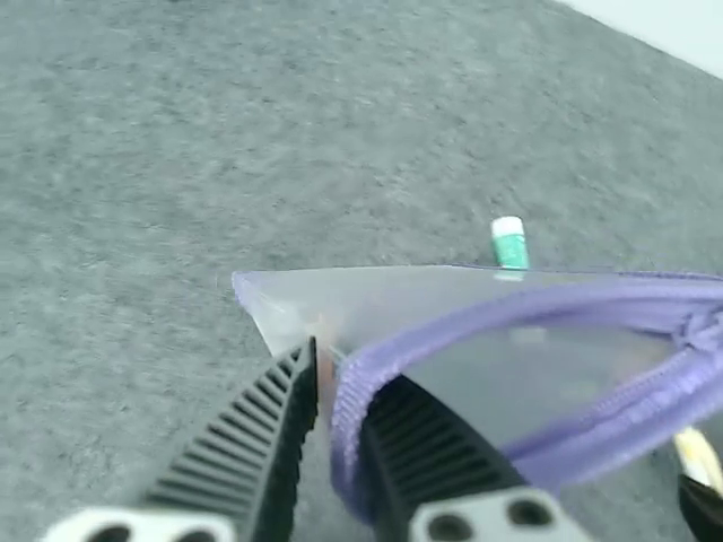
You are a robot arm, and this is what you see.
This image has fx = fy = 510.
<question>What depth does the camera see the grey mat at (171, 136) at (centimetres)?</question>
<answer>About 33.6 cm</answer>
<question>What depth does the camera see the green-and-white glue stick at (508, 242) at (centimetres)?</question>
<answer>About 33.3 cm</answer>
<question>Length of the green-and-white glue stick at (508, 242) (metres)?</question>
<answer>About 0.036 m</answer>
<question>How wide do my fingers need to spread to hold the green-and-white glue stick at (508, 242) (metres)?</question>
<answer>About 0.021 m</answer>
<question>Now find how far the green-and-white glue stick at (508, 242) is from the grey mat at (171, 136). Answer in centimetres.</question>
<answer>About 23.2 cm</answer>
